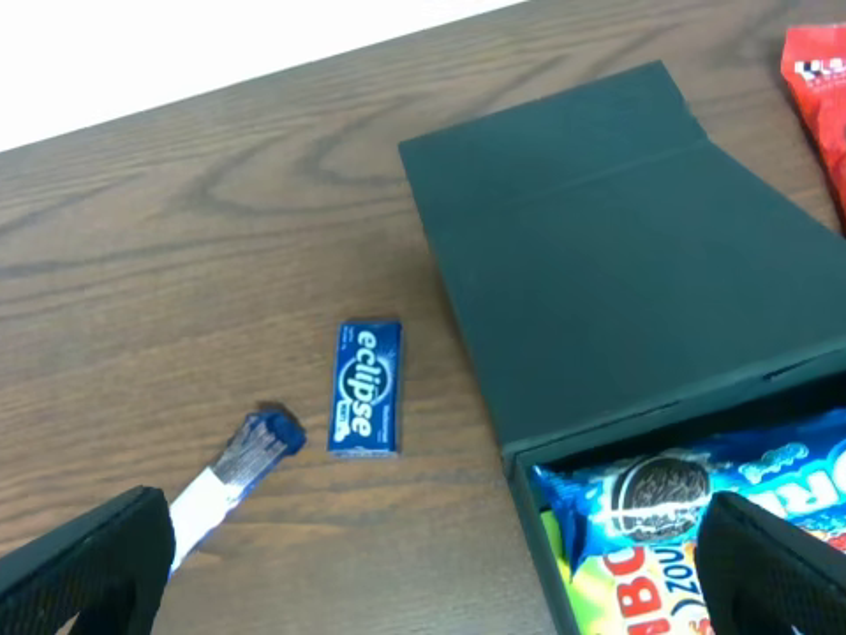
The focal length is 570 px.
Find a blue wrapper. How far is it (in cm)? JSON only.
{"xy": [367, 358], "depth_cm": 33.4}
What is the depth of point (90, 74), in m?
0.438
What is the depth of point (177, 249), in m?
0.406
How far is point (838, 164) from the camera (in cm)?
34.8
